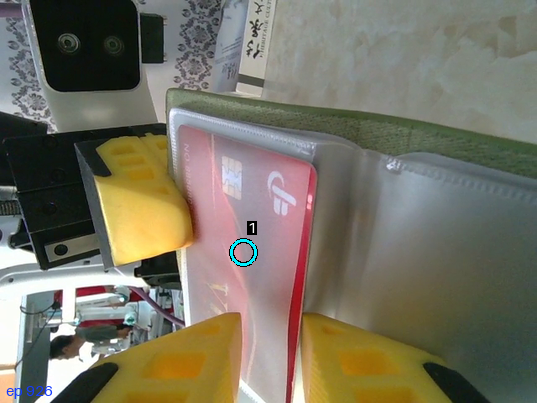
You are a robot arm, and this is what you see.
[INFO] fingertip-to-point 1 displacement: left: 0.8 cm, up: 1.8 cm, forward: 1.2 cm
